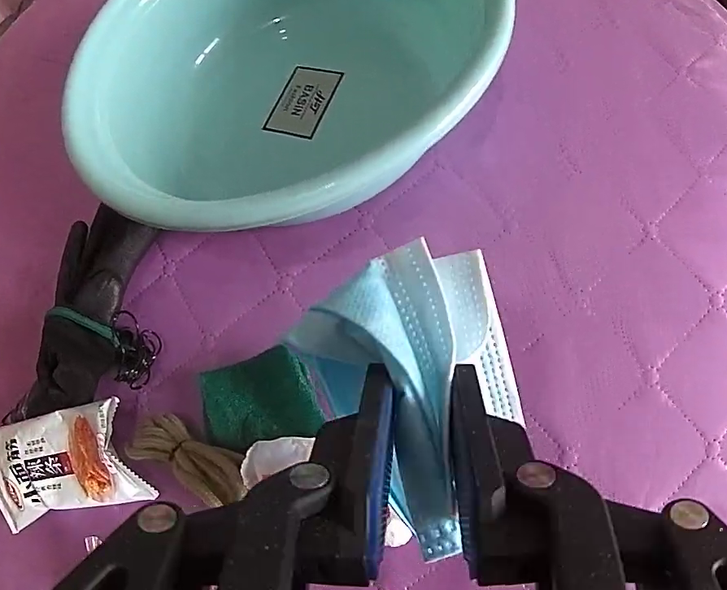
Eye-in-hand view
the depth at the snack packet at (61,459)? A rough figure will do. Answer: About 10 in.
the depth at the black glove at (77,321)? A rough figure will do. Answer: About 10 in.
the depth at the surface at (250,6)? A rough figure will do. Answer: About 13 in.
